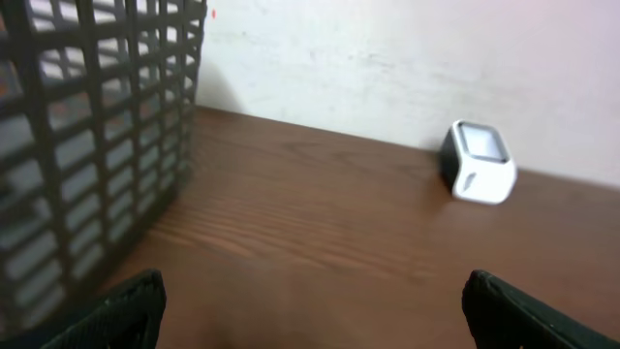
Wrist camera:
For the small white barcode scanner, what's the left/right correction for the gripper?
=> right by 24.1 cm
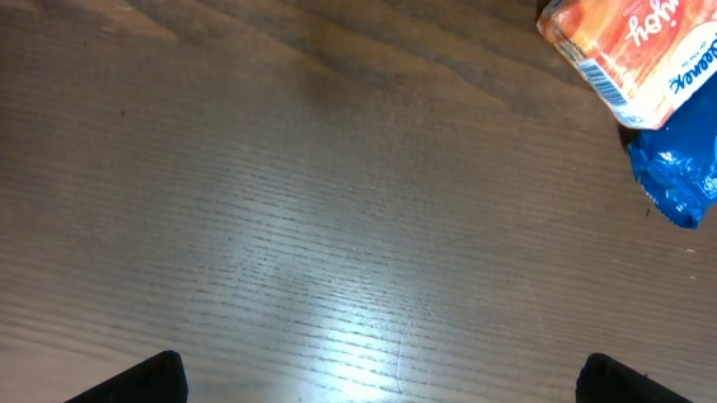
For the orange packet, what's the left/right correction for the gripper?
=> right by 11.5 cm
